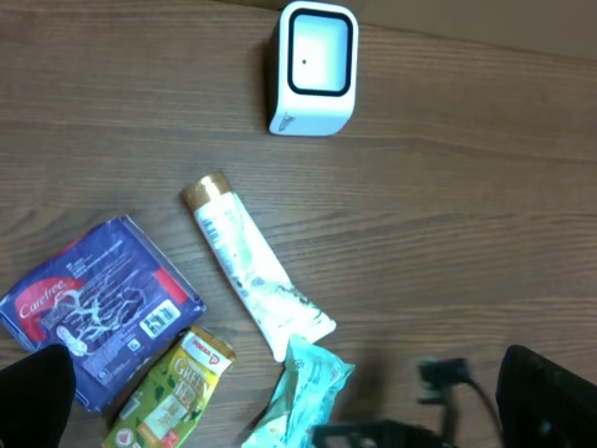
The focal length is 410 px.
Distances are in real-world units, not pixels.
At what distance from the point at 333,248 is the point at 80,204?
0.28 metres

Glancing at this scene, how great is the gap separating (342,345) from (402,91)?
34.1 centimetres

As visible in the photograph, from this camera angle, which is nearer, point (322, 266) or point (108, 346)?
point (108, 346)

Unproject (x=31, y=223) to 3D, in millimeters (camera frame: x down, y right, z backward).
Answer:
(-1, -261, -380)

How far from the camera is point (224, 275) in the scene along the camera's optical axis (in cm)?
43.5

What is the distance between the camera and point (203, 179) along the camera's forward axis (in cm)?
39.8

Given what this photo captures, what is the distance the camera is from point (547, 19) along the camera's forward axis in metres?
0.65

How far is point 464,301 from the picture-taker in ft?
1.75

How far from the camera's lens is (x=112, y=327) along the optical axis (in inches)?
13.32

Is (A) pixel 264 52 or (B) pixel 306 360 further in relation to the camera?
(A) pixel 264 52

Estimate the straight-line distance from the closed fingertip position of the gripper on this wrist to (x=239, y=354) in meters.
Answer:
0.35

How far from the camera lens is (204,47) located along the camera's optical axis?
0.47 metres

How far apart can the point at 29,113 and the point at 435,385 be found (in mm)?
466

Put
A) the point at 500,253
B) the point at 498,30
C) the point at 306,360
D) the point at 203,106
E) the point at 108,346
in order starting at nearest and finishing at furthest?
the point at 108,346 < the point at 306,360 < the point at 203,106 < the point at 500,253 < the point at 498,30

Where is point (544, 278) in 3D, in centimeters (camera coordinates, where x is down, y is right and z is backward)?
(7.7, 34.8, -58.6)

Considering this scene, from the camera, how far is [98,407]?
331mm

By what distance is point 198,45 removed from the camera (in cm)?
46.4

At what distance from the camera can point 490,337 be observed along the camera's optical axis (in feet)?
1.77

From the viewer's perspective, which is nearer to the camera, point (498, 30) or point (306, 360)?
point (306, 360)

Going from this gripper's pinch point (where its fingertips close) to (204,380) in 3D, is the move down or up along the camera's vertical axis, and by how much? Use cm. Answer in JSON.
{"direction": "down", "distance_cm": 10.6}

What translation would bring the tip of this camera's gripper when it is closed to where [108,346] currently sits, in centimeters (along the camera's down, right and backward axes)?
(7.1, -15.6, -24.0)

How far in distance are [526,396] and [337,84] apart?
0.40 meters

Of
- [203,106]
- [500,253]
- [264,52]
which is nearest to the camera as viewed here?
[203,106]

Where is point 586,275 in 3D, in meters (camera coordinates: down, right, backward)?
(0.077, 0.426, -0.613)

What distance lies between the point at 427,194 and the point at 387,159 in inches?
2.81

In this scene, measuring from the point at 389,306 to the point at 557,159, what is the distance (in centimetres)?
36.9

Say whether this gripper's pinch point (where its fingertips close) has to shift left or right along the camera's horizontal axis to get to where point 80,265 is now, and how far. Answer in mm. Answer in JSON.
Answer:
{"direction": "left", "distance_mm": 183}
